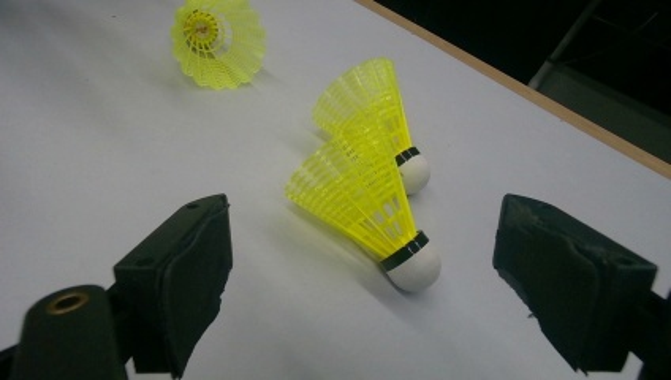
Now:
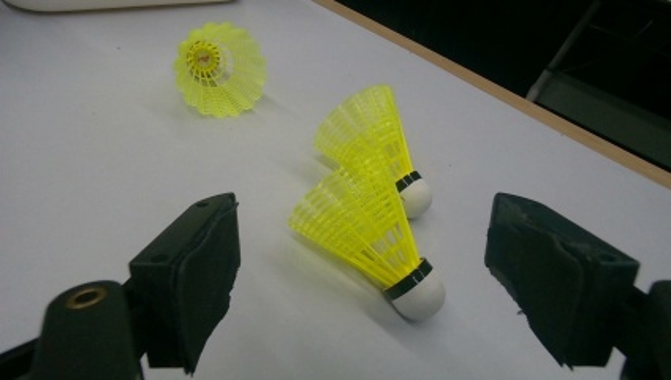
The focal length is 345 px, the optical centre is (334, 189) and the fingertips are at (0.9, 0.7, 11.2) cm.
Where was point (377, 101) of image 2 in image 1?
[378, 74]
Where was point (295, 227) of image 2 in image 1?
[291, 196]
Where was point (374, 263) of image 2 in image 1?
[370, 234]
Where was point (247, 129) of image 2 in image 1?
[245, 101]
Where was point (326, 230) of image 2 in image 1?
[323, 199]
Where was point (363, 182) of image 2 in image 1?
[361, 151]
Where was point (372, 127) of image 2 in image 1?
[372, 100]
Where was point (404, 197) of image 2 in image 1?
[402, 172]
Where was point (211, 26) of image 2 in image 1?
out of view
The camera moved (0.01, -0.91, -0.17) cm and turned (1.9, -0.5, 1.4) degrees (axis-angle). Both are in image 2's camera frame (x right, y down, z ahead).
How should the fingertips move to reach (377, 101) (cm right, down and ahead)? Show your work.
Match in image 1: (378, 74)
Lens distortion: small
Without the rotation = (378, 74) rotated by (-1.9, 0.5, -1.4) degrees = (378, 85)
Disparity in y = 85 - 101 = -16 px
Pixels from centre = 85 - 189 = -104 px
Depth = (focal length × move down - pixels from centre × move ahead) / disparity = (345 × (-0.91) - (-104) × (-0.17)) / (-16) = (-313.95 - 17.68) / (-16) = -331.63 / (-16) = 20.7 cm
Right of the camera = (x - centre x) × depth / focal length = (377 - 334) × 20.7 / 345 = 2.6 cm
Down from the camera = (y - centre y) × depth / focal length = (101 - 189) × 20.7 / 345 = -5.3 cm
Offset = (right, down, depth) - fingertips = (2.6, -5.3, 20.7) - (0.9, 0.7, 11.2) = (1.7, -6.0, 9.5) cm
If I closed now, would that point be between the fingertips? no
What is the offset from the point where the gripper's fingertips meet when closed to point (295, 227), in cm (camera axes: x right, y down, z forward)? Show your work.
Match in image 1: (291, 196)
Lens distortion: small
Without the rotation = (291, 196) rotated by (-1.9, 0.5, -1.4) degrees = (294, 208)
Disparity in y = 208 - 227 = -19 px
Pixels from centre = 208 - 189 = 19 px
Depth = (focal length × move down - pixels from centre × move ahead) / disparity = (345 × (-0.91) - 19 × (-0.17)) / (-19) = (-313.95 - (-3.23)) / (-19) = -310.72 / (-19) = 16.4 cm
Right of the camera = (x - centre x) × depth / focal length = (295 - 334) × 16.4 / 345 = -1.9 cm
Down from the camera = (y - centre y) × depth / focal length = (227 - 189) × 16.4 / 345 = 1.8 cm
Offset = (right, down, depth) - fingertips = (-1.9, 1.8, 16.4) - (0.9, 0.7, 11.2) = (-2.8, 1.1, 5.2) cm
If I closed now, would that point be between the fingertips? no
